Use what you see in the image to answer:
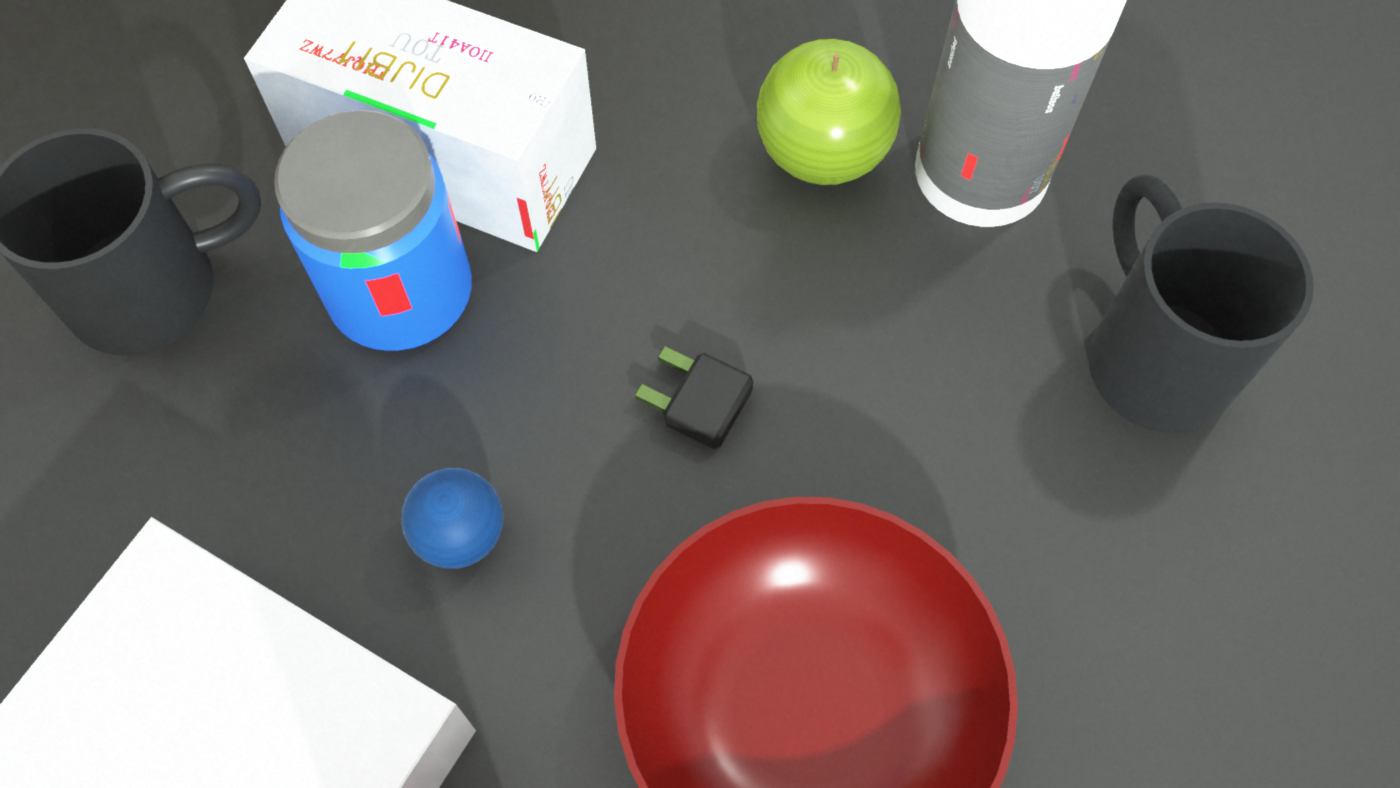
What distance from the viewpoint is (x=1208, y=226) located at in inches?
22.48

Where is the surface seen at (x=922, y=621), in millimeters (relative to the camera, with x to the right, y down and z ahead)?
(93, 95, 554)

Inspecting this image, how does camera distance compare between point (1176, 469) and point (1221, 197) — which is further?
point (1221, 197)

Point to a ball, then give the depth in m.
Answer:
(452, 518), 0.546 m

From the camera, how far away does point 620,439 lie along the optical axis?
23.85 inches

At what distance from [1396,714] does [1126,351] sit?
0.611 feet

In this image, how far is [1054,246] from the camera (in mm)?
650

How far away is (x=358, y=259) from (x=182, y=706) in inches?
7.41

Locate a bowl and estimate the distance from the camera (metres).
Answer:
(814, 658), 0.559 metres

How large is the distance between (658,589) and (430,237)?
17.6 centimetres

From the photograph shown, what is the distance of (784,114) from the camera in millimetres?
620

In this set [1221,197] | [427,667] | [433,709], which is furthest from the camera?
[1221,197]

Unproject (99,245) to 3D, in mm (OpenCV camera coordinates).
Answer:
(-292, -72, 645)

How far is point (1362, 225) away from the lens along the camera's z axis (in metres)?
0.656

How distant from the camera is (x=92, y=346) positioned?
24.48 inches

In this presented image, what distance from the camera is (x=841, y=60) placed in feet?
2.030

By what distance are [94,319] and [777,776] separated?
1.179ft

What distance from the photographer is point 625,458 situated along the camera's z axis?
23.70 inches

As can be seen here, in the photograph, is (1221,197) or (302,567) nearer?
(302,567)
